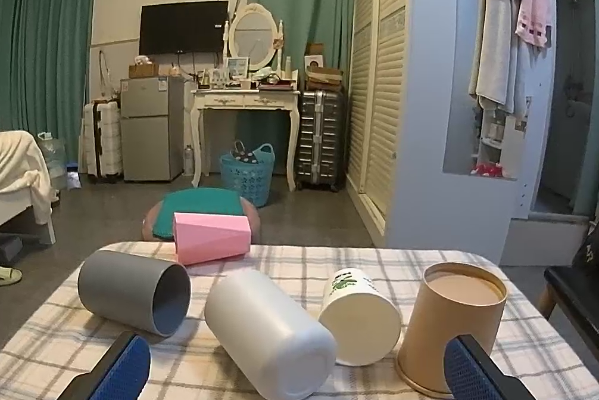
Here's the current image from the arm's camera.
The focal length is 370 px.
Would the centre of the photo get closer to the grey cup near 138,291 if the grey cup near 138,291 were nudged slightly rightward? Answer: Yes
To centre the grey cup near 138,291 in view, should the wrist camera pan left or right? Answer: Left
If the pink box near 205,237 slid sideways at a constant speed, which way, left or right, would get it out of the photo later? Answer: Right
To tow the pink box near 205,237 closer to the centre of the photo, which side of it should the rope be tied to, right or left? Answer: Right
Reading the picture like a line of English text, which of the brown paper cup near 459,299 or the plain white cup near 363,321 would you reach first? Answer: The plain white cup
